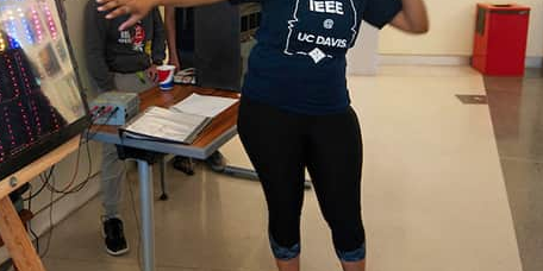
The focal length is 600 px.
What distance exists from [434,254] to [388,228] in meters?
0.27

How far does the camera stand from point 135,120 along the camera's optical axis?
6.73 feet

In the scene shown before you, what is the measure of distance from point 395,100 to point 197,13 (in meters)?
2.87

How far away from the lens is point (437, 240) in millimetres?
2840

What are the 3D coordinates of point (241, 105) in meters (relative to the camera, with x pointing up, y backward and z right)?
(0.10, -1.94, -0.10)

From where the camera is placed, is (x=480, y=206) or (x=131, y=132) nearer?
(x=131, y=132)

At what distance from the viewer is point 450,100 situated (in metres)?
5.20

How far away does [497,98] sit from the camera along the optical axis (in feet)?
17.5

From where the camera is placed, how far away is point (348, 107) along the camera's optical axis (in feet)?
6.27

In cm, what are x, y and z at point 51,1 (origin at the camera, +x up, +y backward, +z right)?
(33, -140, -54)

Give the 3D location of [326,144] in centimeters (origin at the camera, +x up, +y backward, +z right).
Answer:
(-2, -187, 16)

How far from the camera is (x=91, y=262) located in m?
2.56

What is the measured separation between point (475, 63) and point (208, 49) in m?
4.55

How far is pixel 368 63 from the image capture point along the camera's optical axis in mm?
6086

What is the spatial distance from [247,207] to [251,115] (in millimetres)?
1296

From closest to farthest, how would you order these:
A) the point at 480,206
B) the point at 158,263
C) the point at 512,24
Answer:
the point at 158,263 < the point at 480,206 < the point at 512,24

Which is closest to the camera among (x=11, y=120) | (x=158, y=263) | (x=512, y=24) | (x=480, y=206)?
(x=11, y=120)

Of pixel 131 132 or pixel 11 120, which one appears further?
pixel 131 132

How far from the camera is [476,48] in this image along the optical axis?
650cm

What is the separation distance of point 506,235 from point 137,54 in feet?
6.21

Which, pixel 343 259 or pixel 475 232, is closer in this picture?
pixel 343 259

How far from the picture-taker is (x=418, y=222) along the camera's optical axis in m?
3.00

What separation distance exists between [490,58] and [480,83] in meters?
0.52
